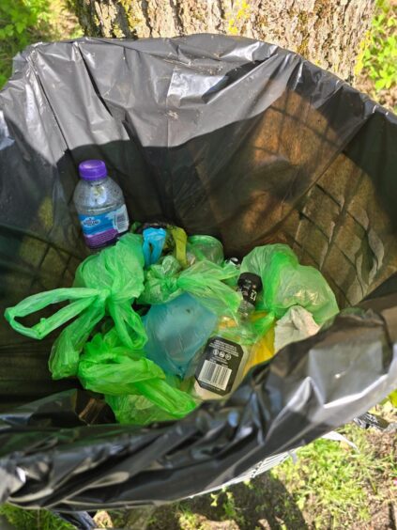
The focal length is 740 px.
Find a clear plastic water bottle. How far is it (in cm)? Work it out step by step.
Pixel: (99, 205)
Edges: (90, 160), (107, 245)
Apparent size = √((107 − 90)² + (245 − 160)²) = 87 px
True size ≈ 11.6 cm
Distance from the camera = focal length × true size ÷ apparent size = 740 × 11.6 ÷ 87 = 98.7 cm
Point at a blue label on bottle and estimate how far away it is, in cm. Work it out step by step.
Pixel: (104, 226)
Edges: (83, 235), (128, 215)
Apparent size = √((128 − 83)² + (235 − 215)²) = 49 px
True size ≈ 6.5 cm
Distance from the camera = focal length × true size ÷ apparent size = 740 × 6.5 ÷ 49 = 98.2 cm
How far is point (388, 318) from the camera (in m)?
0.671
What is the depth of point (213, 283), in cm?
94.6
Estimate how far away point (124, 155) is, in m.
0.998
